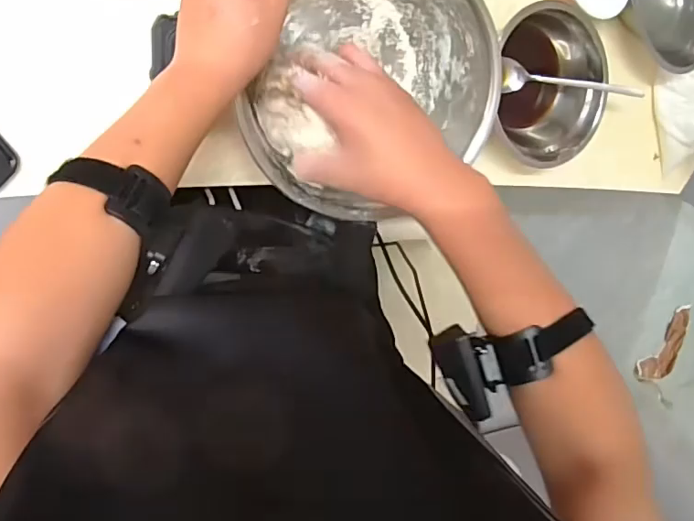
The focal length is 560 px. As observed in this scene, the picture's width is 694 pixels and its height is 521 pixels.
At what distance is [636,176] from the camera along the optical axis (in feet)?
2.48

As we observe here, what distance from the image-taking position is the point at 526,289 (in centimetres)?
37.6

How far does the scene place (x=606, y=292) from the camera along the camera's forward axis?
1979 mm

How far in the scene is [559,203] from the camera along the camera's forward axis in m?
1.70

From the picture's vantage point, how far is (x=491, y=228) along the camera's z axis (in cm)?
38.5

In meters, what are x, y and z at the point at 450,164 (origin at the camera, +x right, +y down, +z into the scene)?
(0.074, -0.067, 0.390)

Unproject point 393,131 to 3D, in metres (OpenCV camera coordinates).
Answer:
(0.034, -0.088, 0.383)

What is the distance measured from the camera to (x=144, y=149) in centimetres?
30.2

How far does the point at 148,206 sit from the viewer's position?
0.29 m

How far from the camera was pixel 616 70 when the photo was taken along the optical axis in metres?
0.64

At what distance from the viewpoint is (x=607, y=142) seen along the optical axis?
0.70m

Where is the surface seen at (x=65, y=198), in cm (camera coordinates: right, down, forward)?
(-14.6, -3.4, 26.6)
